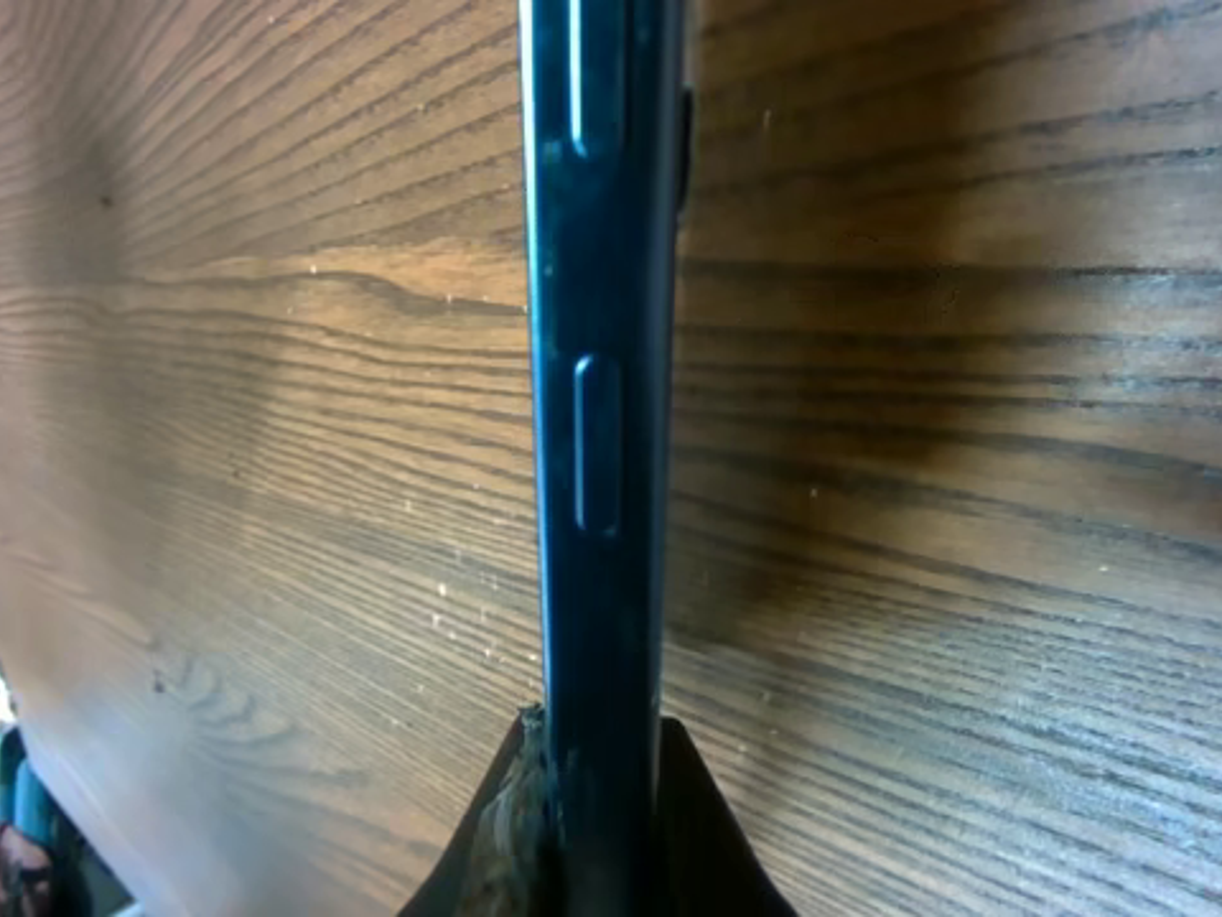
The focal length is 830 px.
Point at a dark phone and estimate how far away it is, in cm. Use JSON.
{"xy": [602, 47], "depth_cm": 5.6}
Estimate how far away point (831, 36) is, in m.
0.11
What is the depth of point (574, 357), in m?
0.06
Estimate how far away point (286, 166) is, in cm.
21.1
